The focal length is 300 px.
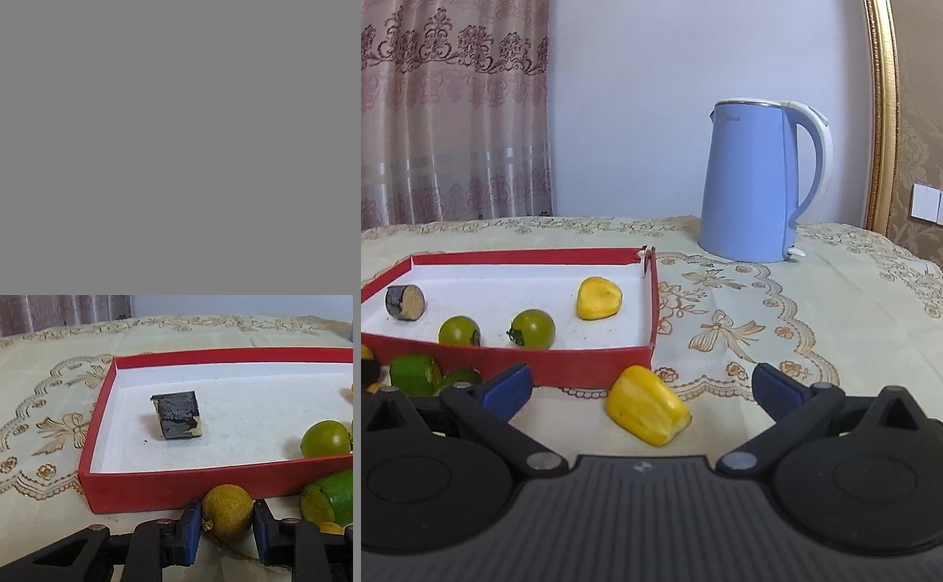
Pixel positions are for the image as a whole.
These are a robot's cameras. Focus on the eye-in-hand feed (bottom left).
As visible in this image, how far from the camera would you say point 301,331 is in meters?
0.504

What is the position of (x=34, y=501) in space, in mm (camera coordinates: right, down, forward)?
(-100, 43, 194)

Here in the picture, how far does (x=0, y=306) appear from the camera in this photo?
802 mm

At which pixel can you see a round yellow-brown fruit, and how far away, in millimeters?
[227, 513], 134 millimeters

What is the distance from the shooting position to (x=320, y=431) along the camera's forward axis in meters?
0.189

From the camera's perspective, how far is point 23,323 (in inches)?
33.65

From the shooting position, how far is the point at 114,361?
12.21 inches

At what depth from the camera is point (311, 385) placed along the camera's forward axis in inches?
12.18

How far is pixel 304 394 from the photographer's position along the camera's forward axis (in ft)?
0.966

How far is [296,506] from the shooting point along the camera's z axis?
6.90 inches

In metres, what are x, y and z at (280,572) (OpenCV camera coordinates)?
(0.051, 0.070, 0.140)

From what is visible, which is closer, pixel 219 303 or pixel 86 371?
pixel 86 371

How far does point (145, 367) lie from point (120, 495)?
181 millimetres

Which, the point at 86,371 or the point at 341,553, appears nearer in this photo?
the point at 341,553

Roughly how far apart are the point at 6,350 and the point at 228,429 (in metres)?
0.474

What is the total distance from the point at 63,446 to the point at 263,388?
0.203 metres

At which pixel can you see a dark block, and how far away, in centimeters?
[177,419], 22.0 centimeters

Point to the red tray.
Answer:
(188,488)

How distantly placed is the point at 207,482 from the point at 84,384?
9.25 inches

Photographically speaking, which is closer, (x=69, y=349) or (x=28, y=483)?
(x=28, y=483)
